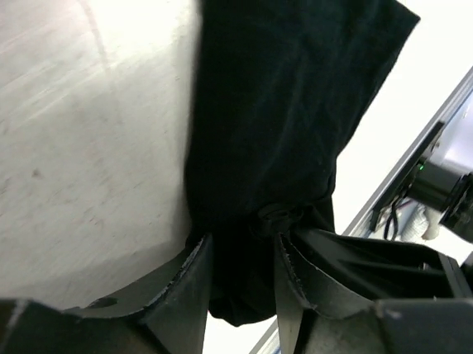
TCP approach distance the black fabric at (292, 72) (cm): 4.0
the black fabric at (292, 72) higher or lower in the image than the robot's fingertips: higher
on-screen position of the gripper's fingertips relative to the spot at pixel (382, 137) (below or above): below
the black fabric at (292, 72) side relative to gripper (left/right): right
